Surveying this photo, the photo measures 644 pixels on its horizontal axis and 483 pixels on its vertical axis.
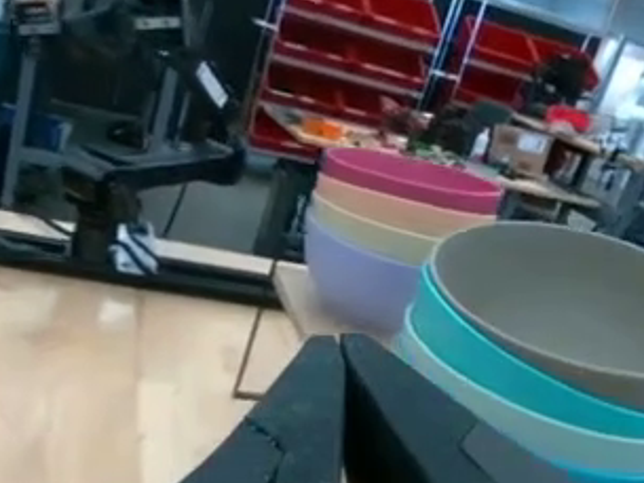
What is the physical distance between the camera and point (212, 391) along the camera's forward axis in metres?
0.681

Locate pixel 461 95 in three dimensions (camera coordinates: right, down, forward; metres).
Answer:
(0.956, -1.012, 4.851)

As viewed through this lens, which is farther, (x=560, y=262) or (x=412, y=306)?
(x=560, y=262)

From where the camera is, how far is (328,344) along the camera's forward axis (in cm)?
10.0

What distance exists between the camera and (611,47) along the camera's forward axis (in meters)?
5.236

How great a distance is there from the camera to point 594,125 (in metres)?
4.148

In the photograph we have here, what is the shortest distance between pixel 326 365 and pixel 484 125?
13.100 ft

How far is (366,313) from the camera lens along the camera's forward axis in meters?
0.528

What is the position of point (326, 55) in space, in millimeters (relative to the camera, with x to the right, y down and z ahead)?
(17, -1210, 4479)

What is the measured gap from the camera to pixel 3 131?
279.3 cm

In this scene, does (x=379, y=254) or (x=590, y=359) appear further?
(x=379, y=254)

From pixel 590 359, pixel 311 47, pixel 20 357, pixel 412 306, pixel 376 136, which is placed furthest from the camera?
pixel 311 47

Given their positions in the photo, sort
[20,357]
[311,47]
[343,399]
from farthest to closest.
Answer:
[311,47] → [20,357] → [343,399]

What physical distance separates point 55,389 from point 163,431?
0.109 metres

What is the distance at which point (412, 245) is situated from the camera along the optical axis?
0.497m

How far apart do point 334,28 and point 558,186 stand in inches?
71.52

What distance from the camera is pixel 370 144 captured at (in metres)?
3.345

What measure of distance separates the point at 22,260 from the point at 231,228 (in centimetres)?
300.4

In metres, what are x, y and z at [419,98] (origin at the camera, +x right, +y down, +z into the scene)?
(0.617, -0.929, 4.498)

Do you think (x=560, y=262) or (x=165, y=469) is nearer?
(x=560, y=262)

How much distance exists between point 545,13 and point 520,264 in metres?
5.448

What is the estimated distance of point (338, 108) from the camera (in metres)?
4.396

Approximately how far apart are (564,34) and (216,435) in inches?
210.21
